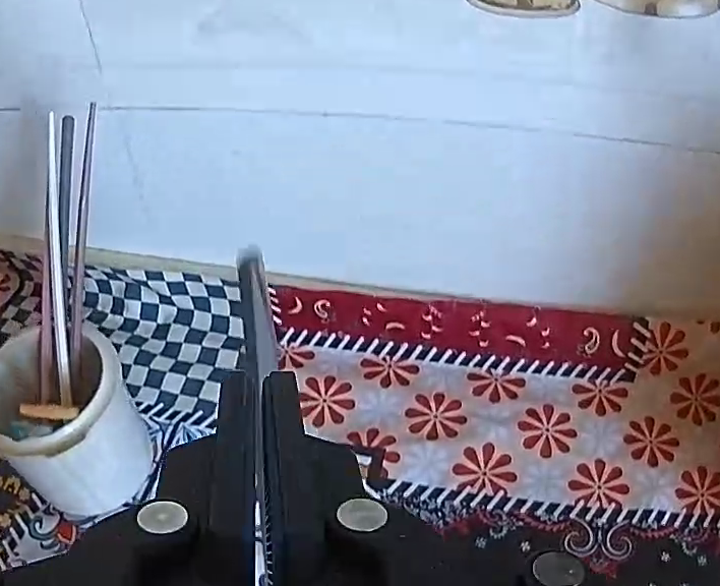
Along the camera's depth axis, how much farther is the spot at (455, 319) than the cream cup @ (66, 435) in mm?

Roughly 120 mm.

How far off is the spot at (366, 378) from whoever took this picture in mm?

Roughly 420 mm.

what is distance between the patterned cloth @ (519, 427) and the cream cup @ (66, 435)
Give it in mm.

Roughly 267 mm.

